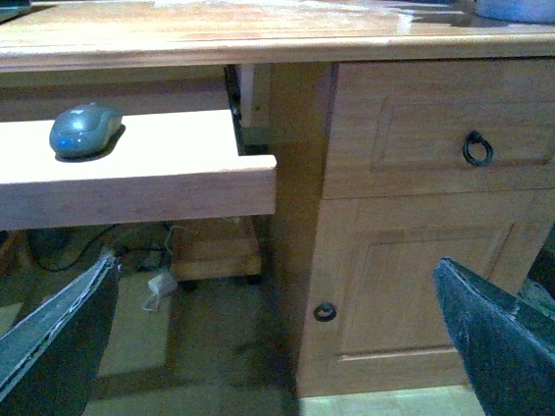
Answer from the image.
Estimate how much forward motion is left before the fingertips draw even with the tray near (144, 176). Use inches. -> Roughly 7.7 inches ahead of the tips.
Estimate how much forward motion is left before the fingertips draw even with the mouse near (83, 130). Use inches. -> Roughly 10.0 inches ahead of the tips.
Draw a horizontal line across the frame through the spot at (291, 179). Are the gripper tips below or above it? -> In the frame, the gripper tips are below the spot at (291, 179).
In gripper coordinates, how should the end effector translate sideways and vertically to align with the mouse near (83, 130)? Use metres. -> The gripper should go 0.151 metres left and 0.063 metres down.
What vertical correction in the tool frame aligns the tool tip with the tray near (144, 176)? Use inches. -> In the end effector's frame, the vertical correction needed to align with the tray near (144, 176) is 3.1 inches down.
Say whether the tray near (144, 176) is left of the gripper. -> Yes.
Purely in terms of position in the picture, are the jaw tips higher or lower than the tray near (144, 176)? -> The jaw tips are lower in the picture.
